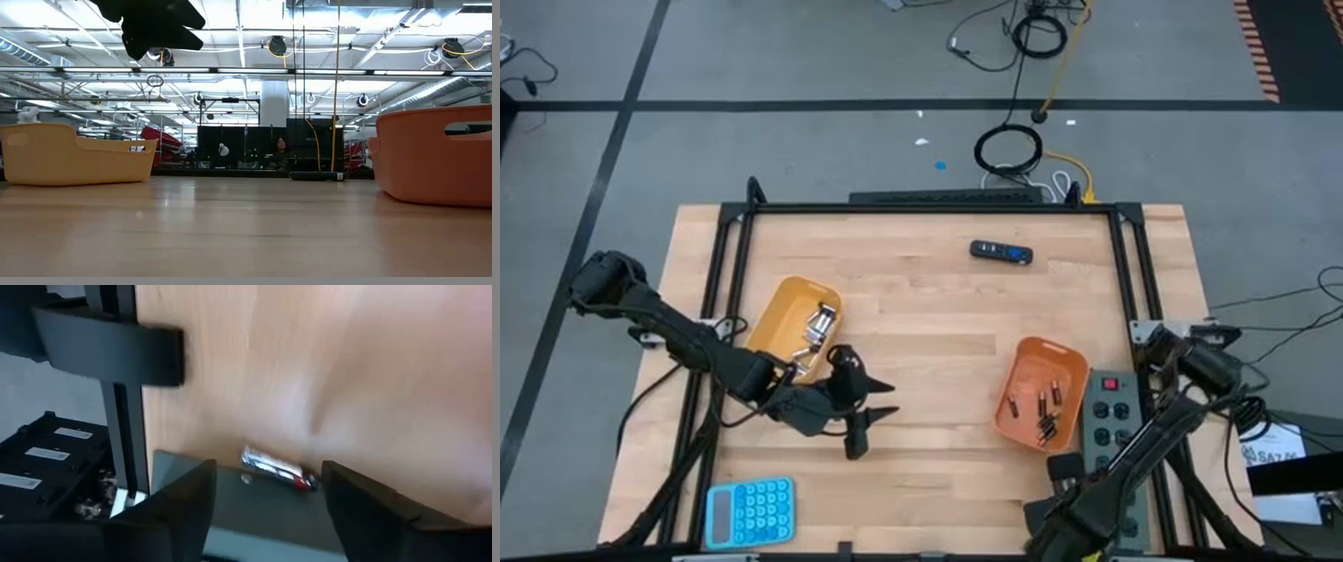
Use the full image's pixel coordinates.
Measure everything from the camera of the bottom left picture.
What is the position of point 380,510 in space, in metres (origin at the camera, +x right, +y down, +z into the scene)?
(0.036, 0.023, 0.067)

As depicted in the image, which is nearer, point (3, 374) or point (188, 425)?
point (188, 425)

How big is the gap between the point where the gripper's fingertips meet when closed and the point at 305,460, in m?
0.024

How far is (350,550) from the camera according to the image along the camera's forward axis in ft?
0.269

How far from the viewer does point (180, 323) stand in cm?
9.3

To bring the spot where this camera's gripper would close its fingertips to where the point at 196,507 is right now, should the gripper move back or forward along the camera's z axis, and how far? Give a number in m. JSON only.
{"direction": "back", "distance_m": 0.035}

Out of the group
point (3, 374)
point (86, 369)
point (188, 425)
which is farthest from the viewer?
point (3, 374)

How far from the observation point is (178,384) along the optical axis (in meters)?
0.100

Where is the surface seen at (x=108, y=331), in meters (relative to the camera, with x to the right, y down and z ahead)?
(-0.050, -0.034, 0.087)

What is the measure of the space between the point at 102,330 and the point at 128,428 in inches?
1.93

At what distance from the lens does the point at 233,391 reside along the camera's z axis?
0.346 ft

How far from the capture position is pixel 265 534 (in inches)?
4.41

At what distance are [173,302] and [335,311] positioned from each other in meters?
0.057

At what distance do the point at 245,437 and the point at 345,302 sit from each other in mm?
68

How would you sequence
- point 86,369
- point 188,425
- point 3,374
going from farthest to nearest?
point 3,374 → point 188,425 → point 86,369

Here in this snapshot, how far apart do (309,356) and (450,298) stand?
0.048 metres

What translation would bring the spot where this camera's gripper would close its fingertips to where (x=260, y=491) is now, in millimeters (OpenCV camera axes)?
(-4, 16, 18)

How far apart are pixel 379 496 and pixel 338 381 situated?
48 mm

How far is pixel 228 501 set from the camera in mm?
116

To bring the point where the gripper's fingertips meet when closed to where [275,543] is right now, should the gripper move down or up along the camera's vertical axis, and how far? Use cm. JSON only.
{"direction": "down", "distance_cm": 3.5}

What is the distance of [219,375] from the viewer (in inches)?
4.02

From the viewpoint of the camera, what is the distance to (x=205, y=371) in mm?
102

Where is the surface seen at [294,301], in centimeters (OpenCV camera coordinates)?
(1.6, -4.3, 8.5)

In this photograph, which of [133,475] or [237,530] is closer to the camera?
[237,530]

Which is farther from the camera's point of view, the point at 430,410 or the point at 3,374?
the point at 3,374

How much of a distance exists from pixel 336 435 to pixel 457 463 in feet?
0.204

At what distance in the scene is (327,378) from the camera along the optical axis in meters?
0.100
